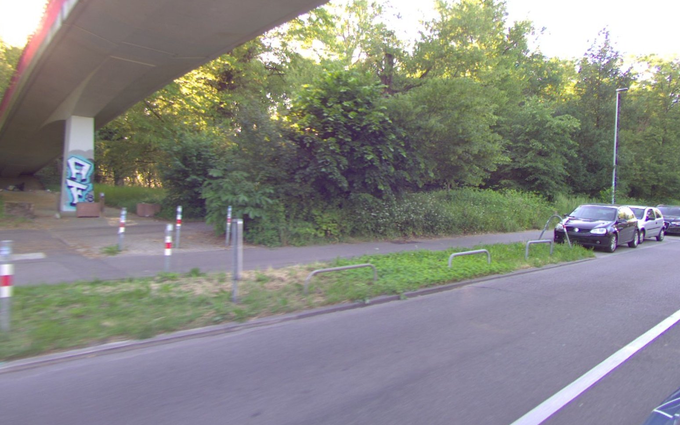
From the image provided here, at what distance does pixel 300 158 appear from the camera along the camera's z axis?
12.4m

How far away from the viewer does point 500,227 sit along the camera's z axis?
19.0 metres

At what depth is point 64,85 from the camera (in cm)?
1505

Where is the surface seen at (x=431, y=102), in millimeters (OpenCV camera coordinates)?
(2899, -3376, 13923)

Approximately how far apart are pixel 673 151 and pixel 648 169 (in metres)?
3.66

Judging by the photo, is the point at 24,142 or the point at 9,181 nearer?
the point at 24,142

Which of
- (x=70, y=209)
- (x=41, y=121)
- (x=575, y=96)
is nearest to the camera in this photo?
(x=70, y=209)

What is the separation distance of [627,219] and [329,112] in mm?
10332

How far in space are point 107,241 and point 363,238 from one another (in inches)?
270

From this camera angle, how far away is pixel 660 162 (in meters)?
39.2

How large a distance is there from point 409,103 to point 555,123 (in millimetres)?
16260

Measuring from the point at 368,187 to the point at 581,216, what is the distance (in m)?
7.69

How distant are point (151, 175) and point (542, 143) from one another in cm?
2316

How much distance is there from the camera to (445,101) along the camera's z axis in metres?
13.8

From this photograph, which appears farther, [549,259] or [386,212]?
[386,212]

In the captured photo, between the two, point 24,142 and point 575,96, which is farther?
point 575,96

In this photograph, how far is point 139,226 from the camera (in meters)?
13.4

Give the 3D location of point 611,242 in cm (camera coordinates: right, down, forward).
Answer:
(848, 91, 1417)

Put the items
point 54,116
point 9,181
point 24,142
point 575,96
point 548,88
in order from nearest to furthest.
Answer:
point 54,116 < point 24,142 < point 9,181 < point 548,88 < point 575,96

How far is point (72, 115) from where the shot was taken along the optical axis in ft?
55.1

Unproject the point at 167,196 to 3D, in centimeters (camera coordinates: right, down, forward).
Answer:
(-669, -58, 1658)

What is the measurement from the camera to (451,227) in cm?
1651

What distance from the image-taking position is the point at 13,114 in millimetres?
19392
